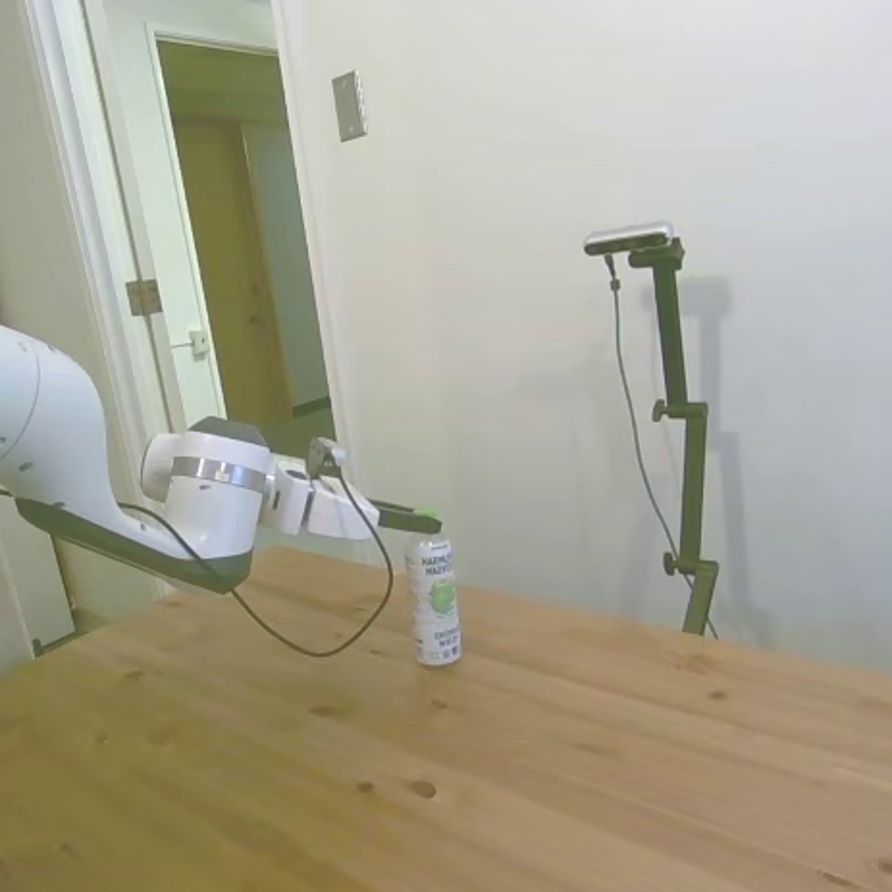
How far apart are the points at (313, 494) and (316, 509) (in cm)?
1.8
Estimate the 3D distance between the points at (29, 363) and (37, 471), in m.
0.083
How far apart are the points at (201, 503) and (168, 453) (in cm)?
9.0
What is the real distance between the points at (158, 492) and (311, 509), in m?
0.170
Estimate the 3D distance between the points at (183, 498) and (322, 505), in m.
0.149
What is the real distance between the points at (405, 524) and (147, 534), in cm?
33.4
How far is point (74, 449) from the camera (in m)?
0.595
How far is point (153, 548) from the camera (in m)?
0.688
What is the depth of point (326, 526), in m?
0.820
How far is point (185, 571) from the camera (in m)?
0.720
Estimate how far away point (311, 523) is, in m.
0.824
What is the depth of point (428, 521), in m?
0.927
